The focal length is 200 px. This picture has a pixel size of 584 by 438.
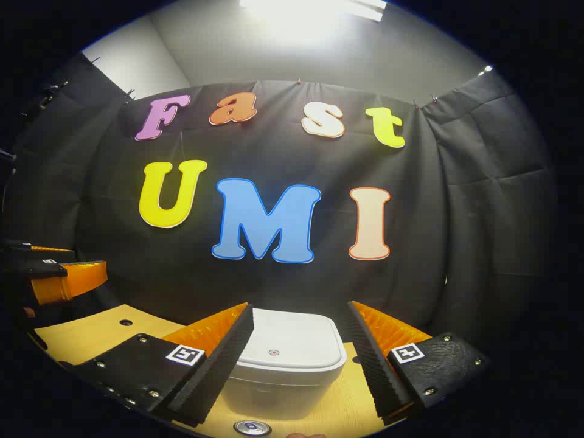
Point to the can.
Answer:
(252, 427)

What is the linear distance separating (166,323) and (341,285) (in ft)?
2.25

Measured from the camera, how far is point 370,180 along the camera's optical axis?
2.229ft

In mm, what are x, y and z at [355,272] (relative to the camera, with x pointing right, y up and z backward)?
(225, -214, -644)

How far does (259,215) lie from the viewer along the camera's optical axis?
0.64 metres

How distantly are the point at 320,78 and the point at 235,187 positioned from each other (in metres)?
0.77

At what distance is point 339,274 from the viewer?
0.64m

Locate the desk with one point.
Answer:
(92,331)

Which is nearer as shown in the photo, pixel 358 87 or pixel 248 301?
pixel 248 301

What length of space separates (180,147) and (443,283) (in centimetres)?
129.3

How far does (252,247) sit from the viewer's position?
2.052ft

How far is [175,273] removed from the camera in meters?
0.61

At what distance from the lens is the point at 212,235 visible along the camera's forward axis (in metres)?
0.63

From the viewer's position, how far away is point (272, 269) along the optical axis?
626mm

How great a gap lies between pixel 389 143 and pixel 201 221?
0.82m

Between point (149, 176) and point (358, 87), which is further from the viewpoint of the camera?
point (358, 87)

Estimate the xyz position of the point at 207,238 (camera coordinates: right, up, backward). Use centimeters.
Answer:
(-29.1, -7.5, -62.7)

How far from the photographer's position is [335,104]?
0.71 metres
